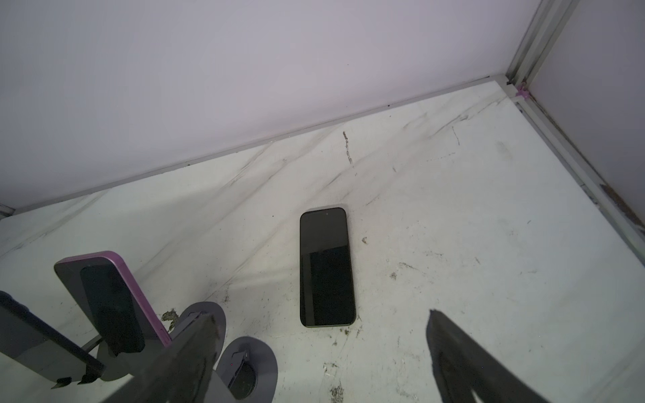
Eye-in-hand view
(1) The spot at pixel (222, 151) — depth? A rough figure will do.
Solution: 0.50 metres.
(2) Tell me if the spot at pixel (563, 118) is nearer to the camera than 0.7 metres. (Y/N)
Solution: Y.
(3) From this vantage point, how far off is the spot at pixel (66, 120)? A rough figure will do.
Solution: 0.40 metres.
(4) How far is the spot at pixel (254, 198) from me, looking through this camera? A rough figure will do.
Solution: 0.40 metres.
